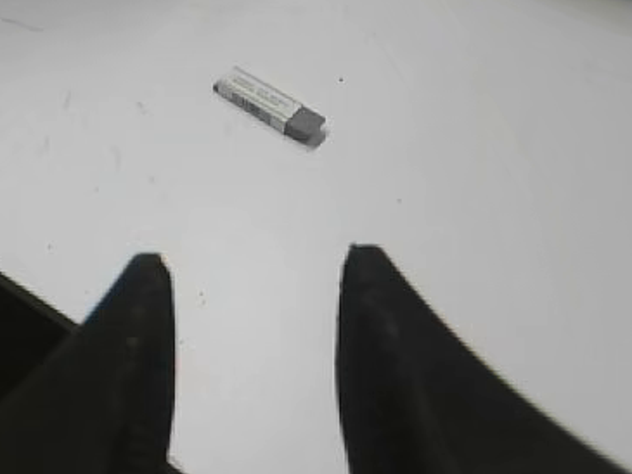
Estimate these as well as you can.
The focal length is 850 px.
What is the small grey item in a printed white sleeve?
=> An eraser
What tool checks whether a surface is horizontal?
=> A spirit level
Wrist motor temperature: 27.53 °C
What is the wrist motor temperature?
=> The wrist motor temperature is 27.53 °C.
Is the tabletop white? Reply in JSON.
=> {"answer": true}
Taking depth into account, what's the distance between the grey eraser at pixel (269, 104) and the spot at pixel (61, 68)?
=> around 11.6 centimeters
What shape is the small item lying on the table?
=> A rectangular block
